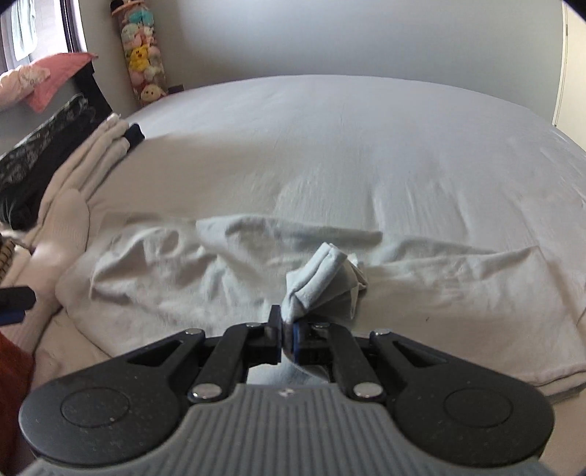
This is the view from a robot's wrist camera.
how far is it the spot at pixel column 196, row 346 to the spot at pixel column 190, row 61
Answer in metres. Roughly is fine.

Somewhere around 2.14 m.

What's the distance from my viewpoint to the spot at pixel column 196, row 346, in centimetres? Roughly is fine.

That's 8 cm.

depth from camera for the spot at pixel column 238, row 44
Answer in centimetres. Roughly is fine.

145 cm from the camera.

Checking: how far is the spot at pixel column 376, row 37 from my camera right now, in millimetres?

Its depth is about 1270 mm.

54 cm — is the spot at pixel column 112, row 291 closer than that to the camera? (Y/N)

Y.

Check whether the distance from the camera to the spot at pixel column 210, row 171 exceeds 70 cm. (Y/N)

N.

